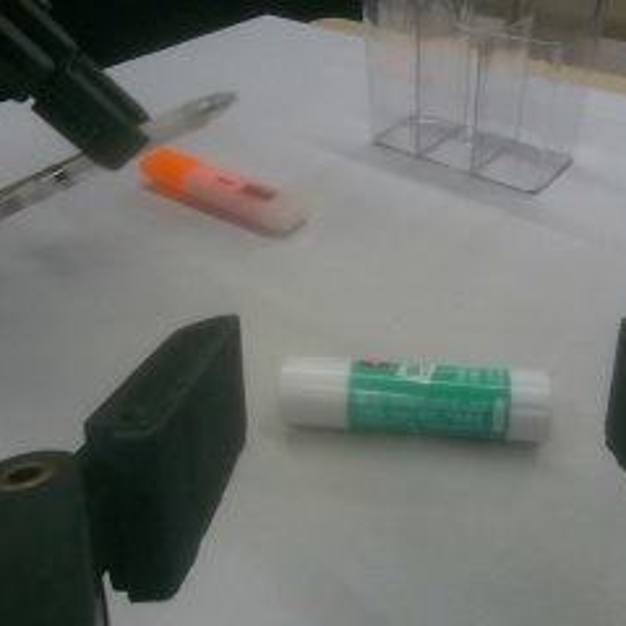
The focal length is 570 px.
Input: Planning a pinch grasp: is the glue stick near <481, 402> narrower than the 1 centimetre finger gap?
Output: no
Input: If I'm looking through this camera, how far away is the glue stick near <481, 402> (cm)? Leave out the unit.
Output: 19.5
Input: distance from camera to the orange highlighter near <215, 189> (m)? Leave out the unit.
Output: 0.329
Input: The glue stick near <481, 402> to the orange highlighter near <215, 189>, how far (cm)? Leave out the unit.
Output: 21.3
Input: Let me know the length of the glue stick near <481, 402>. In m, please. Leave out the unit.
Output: 0.095
